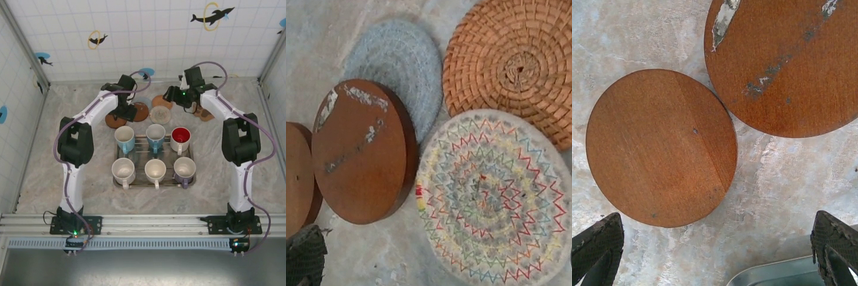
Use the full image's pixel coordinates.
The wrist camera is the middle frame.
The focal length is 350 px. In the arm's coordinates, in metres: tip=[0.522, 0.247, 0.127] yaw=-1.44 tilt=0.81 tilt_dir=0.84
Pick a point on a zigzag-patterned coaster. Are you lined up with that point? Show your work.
Zigzag-patterned coaster: at (495, 199)
Going straight down, the gripper lands at: (558, 204)
Error right in the image ≈ -0.037 m
Error up in the image ≈ -0.001 m
Image right, in the arm's axes = (cos(yaw), sin(yaw)) = (cos(-1.44), sin(-1.44)) = (0.130, -0.991)
Image up, in the arm's axes = (-sin(yaw), cos(yaw)) = (0.991, 0.130)
Move = error right * image right + error up * image up = -0.037 * (0.130, -0.991) + (-0.001) * (0.991, 0.130) = (-0.006, 0.037) m
New position = tip + move = (0.522, 0.247) + (-0.006, 0.037) = (0.516, 0.284) m
Distance to move = sqrt((-0.006)^2 + 0.037^2) = 0.037 m
Lined up (within 0.02 m)? 0.037 >= 0.02, so no
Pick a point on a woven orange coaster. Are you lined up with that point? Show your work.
Woven orange coaster: at (531, 58)
Going straight down, the gripper lands at: (558, 204)
Error right in the image ≈ -0.015 m
Error up in the image ≈ 0.081 m
Image right, in the arm's axes = (cos(yaw), sin(yaw)) = (cos(-1.44), sin(-1.44)) = (0.130, -0.991)
Image up, in the arm's axes = (-sin(yaw), cos(yaw)) = (0.991, 0.130)
Move = error right * image right + error up * image up = -0.015 * (0.130, -0.991) + 0.081 * (0.991, 0.130) = (0.078, 0.025) m
New position = tip + move = (0.522, 0.247) + (0.078, 0.025) = (0.600, 0.272) m
Distance to move = sqrt(0.078^2 + 0.025^2) = 0.082 m
Lined up (within 0.02 m)? 0.082 >= 0.02, so no
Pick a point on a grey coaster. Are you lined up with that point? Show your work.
Grey coaster: at (398, 63)
Going straight down, the gripper lands at: (558, 204)
Error right in the image ≈ -0.115 m
Error up in the image ≈ 0.094 m
Image right, in the arm's axes = (cos(yaw), sin(yaw)) = (cos(-1.44), sin(-1.44)) = (0.130, -0.991)
Image up, in the arm's axes = (-sin(yaw), cos(yaw)) = (0.991, 0.130)
Move = error right * image right + error up * image up = -0.115 * (0.130, -0.991) + 0.094 * (0.991, 0.130) = (0.078, 0.126) m
New position = tip + move = (0.522, 0.247) + (0.078, 0.126) = (0.600, 0.373) m
Distance to move = sqrt(0.078^2 + 0.126^2) = 0.148 m
Lined up (within 0.02 m)? 0.148 >= 0.02, so no
